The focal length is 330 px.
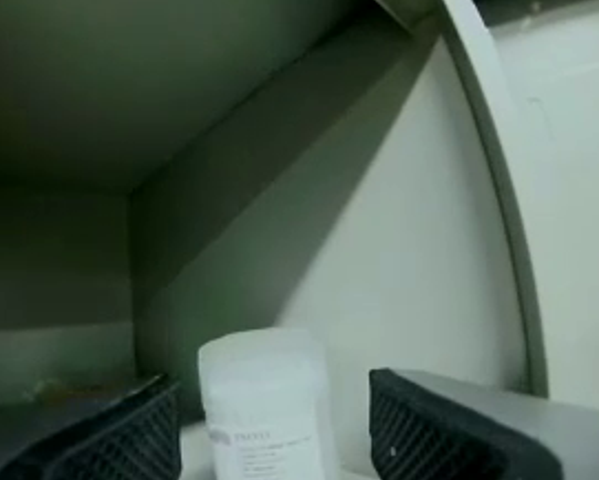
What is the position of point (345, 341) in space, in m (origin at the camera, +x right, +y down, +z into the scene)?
(0.024, 0.052, 0.167)

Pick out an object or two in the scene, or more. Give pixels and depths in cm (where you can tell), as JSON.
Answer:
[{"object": "small white bottle", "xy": [270, 474]}, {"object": "open locker", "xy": [295, 204], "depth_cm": 19.2}, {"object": "compartment floor", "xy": [1, 397], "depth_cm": 24.4}]

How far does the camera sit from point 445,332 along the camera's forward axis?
131mm

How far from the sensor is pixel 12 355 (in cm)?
26.4

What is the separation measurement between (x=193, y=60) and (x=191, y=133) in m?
0.10

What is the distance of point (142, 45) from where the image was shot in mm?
140

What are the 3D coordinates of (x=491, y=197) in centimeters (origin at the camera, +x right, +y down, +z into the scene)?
(7.3, -1.5, 11.7)

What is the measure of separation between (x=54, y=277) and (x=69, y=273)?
18 millimetres

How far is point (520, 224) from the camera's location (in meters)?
0.10

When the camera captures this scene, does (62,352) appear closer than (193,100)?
No

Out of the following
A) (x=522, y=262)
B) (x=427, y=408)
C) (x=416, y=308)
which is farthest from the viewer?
(x=416, y=308)

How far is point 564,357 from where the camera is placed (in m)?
0.09

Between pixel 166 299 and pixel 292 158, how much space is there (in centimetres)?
20.5

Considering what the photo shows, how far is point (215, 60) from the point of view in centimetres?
16.8

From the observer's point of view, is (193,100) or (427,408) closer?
(427,408)

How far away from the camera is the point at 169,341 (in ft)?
1.01

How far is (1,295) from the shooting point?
10.50 inches

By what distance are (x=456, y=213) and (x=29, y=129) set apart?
27.6 centimetres
